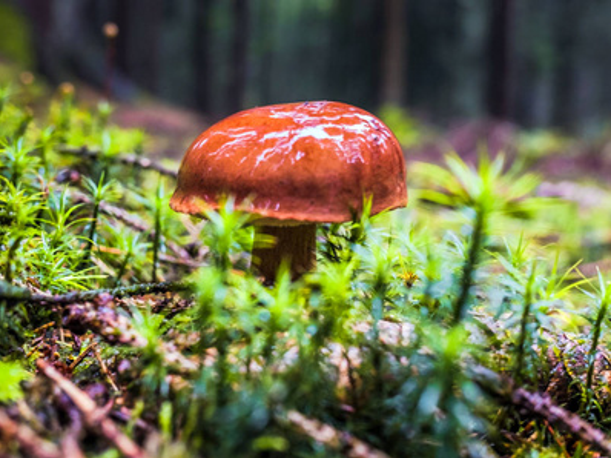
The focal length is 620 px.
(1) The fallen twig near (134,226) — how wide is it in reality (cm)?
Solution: 0.4
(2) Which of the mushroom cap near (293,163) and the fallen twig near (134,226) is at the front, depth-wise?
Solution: mushroom cap
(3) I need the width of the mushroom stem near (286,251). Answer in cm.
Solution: 2.2
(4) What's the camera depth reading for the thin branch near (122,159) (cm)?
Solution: 24.1
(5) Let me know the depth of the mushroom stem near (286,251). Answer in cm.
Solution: 19.6
